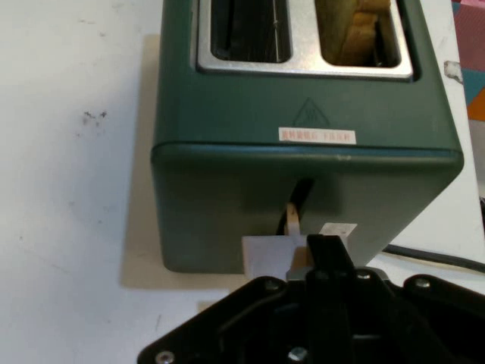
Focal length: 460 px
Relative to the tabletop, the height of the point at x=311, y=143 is one hundred sixty-one millimetres.
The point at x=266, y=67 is one hundred sixty-two millimetres above the tabletop.
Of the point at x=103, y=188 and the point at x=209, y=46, the point at x=209, y=46 is higher.
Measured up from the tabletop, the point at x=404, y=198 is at one hundred thirty-two millimetres.
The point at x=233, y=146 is one hundred sixty millimetres above the tabletop.
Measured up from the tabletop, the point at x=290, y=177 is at one hundred forty-nine millimetres.
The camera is three hundred nine millimetres above the tabletop.
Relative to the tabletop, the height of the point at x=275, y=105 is one hundred sixty-two millimetres.
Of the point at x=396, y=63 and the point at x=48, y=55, the point at x=48, y=55 is lower.
